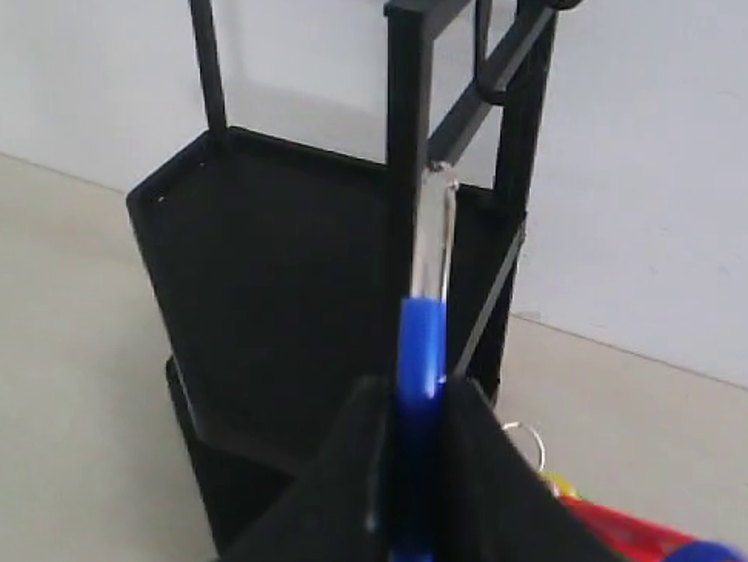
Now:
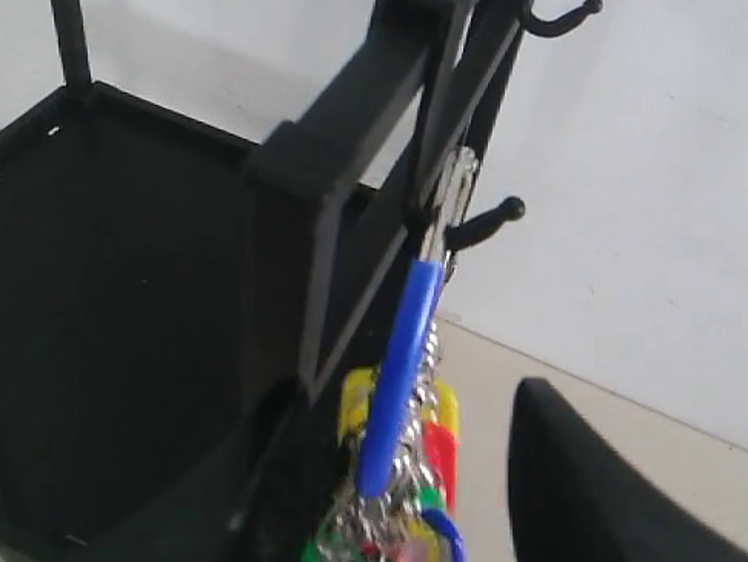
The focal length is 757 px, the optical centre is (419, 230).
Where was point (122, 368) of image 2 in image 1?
[274, 312]
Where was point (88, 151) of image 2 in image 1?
[231, 175]
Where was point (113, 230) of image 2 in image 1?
[256, 225]
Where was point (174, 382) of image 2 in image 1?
[313, 319]
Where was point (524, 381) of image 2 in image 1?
on the gripper
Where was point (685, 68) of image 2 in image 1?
[699, 58]
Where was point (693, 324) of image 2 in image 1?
[747, 289]
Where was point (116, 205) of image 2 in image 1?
[256, 209]
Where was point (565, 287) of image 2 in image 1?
[629, 270]
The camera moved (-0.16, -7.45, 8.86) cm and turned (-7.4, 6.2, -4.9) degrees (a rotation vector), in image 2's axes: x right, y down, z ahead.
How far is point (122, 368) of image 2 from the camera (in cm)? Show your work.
Match in image 1: (274, 312)
Lens distortion: small
With the camera's turn undone = (274, 312) rotated by (7.4, -6.2, 4.9) degrees = (185, 198)
Shift in y = 198 - 368 = -170 px
Pixels from centre = 198 - 230 = -32 px
Depth = (focal length * move down - pixels from centre * move ahead) / shift = (757 * (-7.45) - (-32) * 8.86) / (-170) = (-5639.65 - (-283.52)) / (-170) = -5356.13 / (-170) = 31.5 cm
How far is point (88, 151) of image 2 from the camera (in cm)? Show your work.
Match in image 1: (231, 175)
Lens distortion: small
With the camera's turn undone = (231, 175) rotated by (7.4, -6.2, 4.9) degrees = (147, 51)
Shift in y = 51 - 151 = -100 px
Pixels from centre = 51 - 230 = -179 px
Depth = (focal length * move down - pixels from centre * move ahead) / shift = (757 * (-7.45) - (-179) * 8.86) / (-100) = (-5639.65 - (-1585.94)) / (-100) = -4053.71 / (-100) = 40.5 cm
